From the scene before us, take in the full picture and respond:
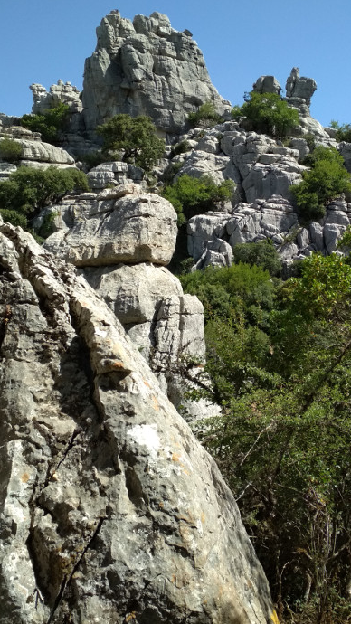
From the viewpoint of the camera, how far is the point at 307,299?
46.8ft

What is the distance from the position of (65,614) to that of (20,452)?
0.64 metres

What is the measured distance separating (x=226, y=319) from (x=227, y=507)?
13.4 meters

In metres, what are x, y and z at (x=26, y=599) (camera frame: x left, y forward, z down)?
(0.53, 2.13, 1.02)

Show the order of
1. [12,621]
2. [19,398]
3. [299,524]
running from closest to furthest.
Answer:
[12,621] < [19,398] < [299,524]

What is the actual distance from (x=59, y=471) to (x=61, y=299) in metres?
0.88

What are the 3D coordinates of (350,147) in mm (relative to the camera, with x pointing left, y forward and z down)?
(-18401, 61517, -17267)

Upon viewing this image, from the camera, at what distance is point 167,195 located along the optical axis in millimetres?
56444

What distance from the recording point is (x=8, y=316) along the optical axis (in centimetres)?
284

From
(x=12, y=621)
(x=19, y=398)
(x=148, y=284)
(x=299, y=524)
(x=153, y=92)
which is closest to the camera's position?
(x=12, y=621)

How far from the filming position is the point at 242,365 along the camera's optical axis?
32.3 ft

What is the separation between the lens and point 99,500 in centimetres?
229

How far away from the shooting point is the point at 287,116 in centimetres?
6696

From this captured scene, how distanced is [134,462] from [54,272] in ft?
3.90

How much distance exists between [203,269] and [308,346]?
3794 centimetres

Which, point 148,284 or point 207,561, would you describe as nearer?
point 207,561

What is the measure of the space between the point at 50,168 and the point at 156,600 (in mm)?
54564

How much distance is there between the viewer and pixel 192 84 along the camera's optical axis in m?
74.8

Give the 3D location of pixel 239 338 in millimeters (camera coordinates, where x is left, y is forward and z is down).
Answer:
(-1352, 12508, 563)

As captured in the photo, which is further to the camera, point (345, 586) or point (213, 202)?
point (213, 202)

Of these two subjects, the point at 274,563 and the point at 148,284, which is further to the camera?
the point at 148,284

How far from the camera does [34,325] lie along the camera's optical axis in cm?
282

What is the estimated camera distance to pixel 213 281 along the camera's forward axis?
41698 millimetres
